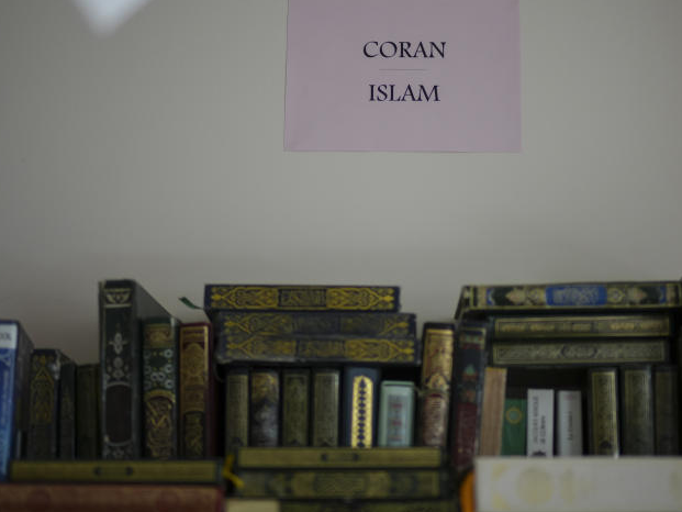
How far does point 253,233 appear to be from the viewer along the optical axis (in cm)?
150

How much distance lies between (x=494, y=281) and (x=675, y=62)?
421 millimetres

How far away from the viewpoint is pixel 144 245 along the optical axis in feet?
4.96

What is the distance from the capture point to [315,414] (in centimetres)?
122

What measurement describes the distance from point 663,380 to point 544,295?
0.17 meters

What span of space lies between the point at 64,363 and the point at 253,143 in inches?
17.2

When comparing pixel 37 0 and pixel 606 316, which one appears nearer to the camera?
pixel 606 316

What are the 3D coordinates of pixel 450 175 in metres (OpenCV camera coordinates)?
(0.16, -0.11, 1.50)

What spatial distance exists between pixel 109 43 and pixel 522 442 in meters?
0.84

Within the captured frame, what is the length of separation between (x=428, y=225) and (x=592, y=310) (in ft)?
1.07

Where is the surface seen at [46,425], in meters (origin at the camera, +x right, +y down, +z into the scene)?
(-0.34, 0.19, 1.24)

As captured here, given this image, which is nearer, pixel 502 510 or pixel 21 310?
pixel 502 510

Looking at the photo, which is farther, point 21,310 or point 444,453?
point 21,310

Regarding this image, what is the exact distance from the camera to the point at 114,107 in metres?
1.56

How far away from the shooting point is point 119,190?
1530mm

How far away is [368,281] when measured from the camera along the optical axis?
1.48m

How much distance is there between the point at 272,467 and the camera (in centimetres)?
113

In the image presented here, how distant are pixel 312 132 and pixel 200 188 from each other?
178mm

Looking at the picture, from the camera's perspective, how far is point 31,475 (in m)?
1.14

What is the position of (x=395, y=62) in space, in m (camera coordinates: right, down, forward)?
(0.08, -0.28, 1.53)

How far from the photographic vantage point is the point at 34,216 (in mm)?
1531
